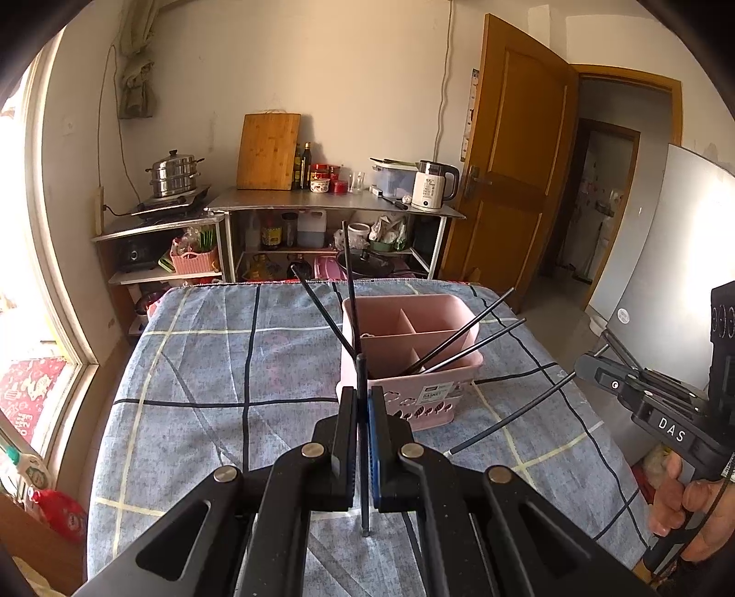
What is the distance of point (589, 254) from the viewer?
2929mm

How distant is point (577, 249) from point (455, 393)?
3832 mm

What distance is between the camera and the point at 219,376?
36.1cm

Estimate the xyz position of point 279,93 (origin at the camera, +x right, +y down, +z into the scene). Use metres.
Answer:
(-0.462, -1.235, 1.105)

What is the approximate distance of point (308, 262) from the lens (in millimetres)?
1648

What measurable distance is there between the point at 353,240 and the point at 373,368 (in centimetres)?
133.4

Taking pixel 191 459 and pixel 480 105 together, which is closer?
pixel 191 459

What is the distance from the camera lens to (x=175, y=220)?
961mm

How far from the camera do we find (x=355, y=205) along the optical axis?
3.960 ft

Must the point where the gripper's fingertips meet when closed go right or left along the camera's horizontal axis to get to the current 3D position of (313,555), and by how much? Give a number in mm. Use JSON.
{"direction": "left", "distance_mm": 49}

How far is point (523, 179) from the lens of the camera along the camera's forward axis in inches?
51.77

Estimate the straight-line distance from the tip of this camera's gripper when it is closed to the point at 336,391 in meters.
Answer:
0.257

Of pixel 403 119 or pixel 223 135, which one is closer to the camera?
pixel 223 135

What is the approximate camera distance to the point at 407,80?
117.4 centimetres

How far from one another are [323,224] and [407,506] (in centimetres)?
155.6

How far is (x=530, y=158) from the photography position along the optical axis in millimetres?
1233

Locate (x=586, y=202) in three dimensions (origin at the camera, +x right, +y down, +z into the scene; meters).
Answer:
(2.798, -1.495, 2.490)

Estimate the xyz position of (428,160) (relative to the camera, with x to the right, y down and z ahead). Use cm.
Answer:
(39.6, -99.4, 150.4)

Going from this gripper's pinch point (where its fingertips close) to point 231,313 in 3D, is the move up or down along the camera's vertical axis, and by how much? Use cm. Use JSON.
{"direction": "up", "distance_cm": 5.0}

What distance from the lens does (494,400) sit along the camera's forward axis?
38.8 cm

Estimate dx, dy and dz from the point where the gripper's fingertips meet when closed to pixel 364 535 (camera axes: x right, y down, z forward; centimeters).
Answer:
(0.0, 17.9, 9.3)

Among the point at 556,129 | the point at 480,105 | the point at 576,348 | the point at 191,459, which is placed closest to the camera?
the point at 191,459

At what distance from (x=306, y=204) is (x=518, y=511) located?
4.150 ft

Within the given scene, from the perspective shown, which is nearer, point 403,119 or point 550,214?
point 403,119

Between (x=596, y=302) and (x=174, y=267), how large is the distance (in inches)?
135.86

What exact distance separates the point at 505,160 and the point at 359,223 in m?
0.944

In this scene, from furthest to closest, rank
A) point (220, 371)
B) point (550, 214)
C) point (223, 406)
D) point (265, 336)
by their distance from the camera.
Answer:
point (550, 214)
point (265, 336)
point (220, 371)
point (223, 406)
